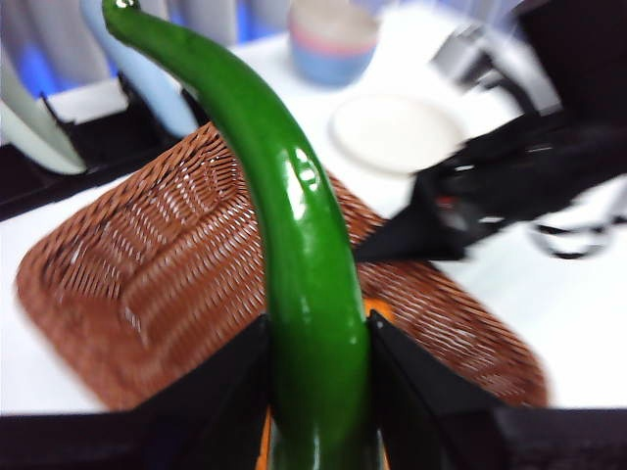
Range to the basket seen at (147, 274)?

40.4 cm

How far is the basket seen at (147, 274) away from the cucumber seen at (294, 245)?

33.2 cm

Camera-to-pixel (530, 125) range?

27.1 cm

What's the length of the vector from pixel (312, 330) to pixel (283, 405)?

2.0 cm

